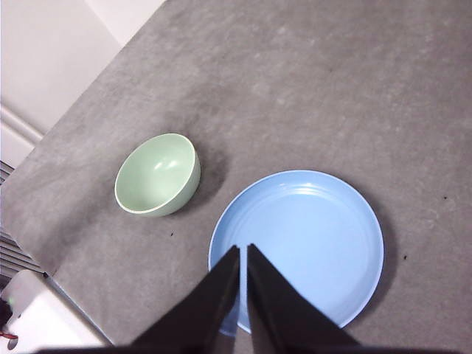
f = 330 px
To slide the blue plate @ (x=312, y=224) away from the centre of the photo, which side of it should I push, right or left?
left
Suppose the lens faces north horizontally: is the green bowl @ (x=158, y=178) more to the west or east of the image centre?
west
